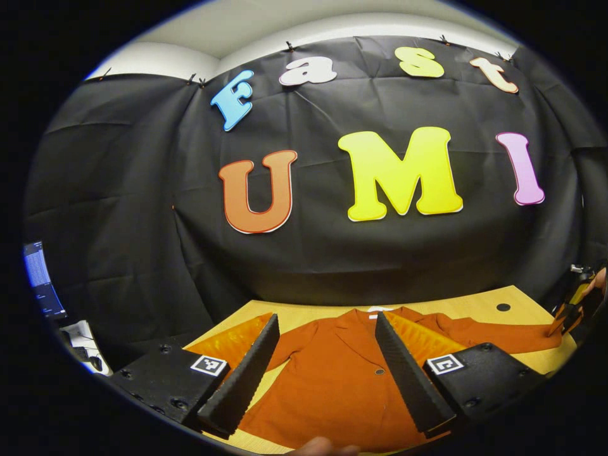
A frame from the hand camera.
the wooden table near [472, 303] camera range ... 45cm.
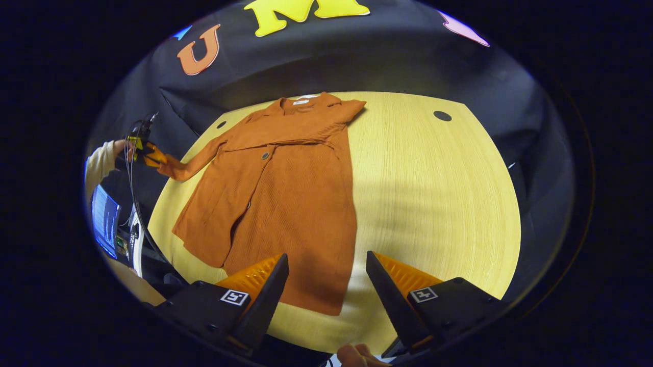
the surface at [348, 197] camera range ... 25cm.
